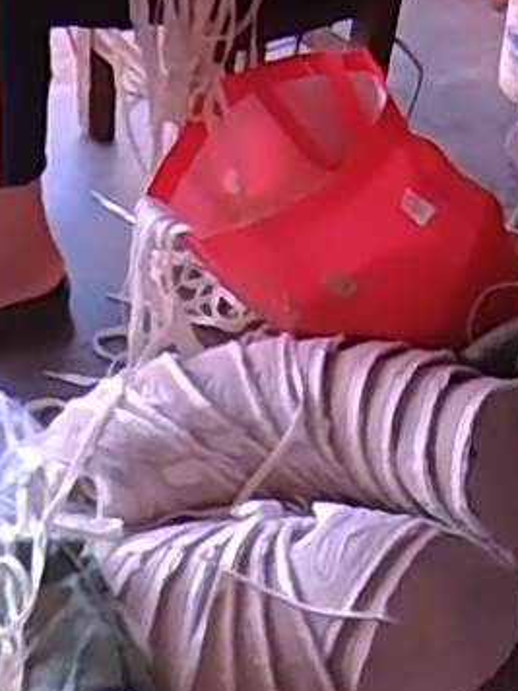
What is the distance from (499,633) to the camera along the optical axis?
0.971 m

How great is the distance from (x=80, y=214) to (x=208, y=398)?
523 mm

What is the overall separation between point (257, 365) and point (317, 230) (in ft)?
0.442

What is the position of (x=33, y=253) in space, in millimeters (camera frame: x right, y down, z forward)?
(-241, -99, 1155)

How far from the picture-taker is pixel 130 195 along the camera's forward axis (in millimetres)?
1481

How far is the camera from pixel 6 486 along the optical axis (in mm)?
991

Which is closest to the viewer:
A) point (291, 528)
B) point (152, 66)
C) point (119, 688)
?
point (119, 688)

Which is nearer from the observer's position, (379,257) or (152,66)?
(379,257)

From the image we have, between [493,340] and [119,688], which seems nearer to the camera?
[119,688]

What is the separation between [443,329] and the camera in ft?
3.384

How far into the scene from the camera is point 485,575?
97.5cm

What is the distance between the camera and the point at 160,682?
789 mm

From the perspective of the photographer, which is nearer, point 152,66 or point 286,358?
point 286,358

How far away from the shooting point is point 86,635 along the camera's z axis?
78.1cm

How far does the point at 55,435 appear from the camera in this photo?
3.000 feet

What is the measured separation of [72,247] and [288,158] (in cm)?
35.2

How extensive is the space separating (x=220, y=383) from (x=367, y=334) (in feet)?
0.543

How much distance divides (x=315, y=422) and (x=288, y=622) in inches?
6.69

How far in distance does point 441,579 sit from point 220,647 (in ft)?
0.840

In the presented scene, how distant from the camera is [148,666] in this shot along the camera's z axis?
787 millimetres

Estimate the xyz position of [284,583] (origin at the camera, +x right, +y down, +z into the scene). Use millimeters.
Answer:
(18, 171, 818)

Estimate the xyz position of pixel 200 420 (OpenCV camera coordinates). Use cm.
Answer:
(-4.8, 6.0, 90.2)

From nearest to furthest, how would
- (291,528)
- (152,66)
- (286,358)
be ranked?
1. (291,528)
2. (286,358)
3. (152,66)
